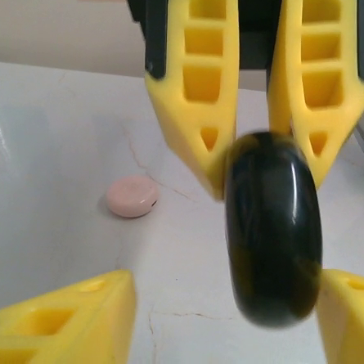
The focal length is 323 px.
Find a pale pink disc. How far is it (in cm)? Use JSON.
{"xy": [131, 196], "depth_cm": 30.1}
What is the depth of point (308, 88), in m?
0.092
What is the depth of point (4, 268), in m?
0.249
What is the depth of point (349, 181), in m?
0.385
